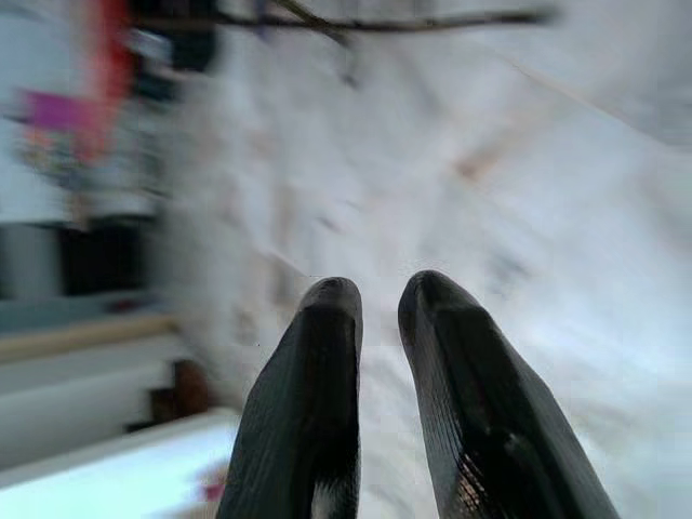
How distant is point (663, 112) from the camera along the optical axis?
0.712m

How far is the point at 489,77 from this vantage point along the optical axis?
92.6 cm

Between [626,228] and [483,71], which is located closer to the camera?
[626,228]

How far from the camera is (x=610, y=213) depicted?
0.758 m

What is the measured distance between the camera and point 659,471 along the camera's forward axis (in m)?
0.748

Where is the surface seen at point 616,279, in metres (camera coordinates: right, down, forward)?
(0.461, 0.034, 0.759)

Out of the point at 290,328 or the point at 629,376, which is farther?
the point at 629,376

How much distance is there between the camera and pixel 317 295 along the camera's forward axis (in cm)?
8.8

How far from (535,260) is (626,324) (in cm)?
19.1

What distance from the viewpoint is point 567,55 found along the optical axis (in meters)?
0.786

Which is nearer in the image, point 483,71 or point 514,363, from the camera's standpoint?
point 514,363

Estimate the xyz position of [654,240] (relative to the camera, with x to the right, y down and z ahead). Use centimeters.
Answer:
(50.5, -3.2, 72.7)

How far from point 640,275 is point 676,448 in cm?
28.9

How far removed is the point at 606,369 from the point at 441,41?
79.6 centimetres

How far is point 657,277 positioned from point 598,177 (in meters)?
0.192

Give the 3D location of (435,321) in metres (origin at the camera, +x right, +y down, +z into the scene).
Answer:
(0.014, 0.010, 0.073)

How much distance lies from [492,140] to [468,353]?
37.46 inches

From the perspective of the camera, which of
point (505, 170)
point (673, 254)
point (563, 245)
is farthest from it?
point (505, 170)

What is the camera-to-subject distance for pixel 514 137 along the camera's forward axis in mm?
883

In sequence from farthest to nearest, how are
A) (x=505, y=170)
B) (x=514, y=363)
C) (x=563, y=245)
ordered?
(x=505, y=170) → (x=563, y=245) → (x=514, y=363)

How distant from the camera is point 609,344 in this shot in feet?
2.547

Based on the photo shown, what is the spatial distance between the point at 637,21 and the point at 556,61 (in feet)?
0.417

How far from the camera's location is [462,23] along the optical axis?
0.898 metres
